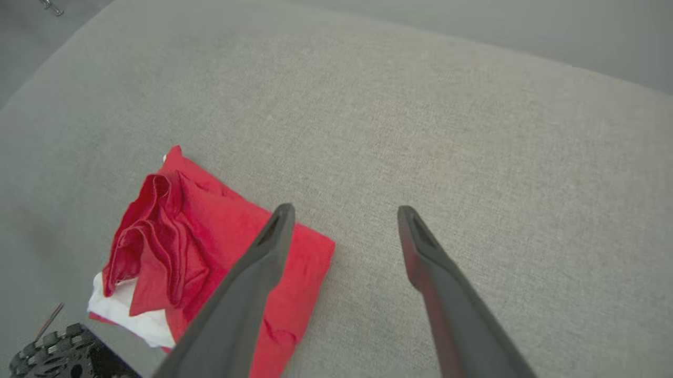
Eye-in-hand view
> Point (x=622, y=228): more than 20 in from the lens or not?
no
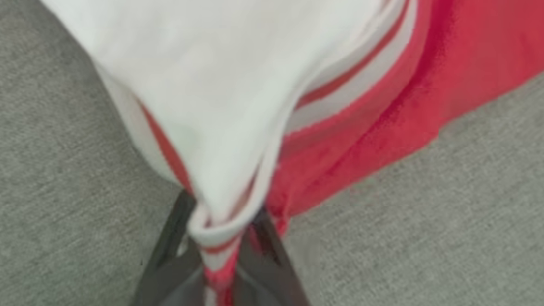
> Point (x=434, y=305): more than 3 in from the lens or not?
yes
